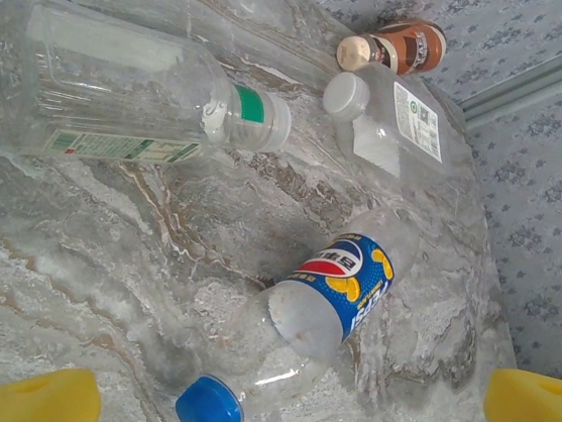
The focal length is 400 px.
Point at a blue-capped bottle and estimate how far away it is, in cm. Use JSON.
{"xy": [276, 345], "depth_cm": 21.0}
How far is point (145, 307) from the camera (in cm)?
21.9
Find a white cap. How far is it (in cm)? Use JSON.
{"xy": [346, 96], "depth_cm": 34.6}
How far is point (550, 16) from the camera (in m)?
0.516
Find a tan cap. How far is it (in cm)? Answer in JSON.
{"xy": [353, 53], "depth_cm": 39.9}
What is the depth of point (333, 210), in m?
0.357
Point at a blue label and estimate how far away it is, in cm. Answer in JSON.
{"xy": [351, 272], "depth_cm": 26.0}
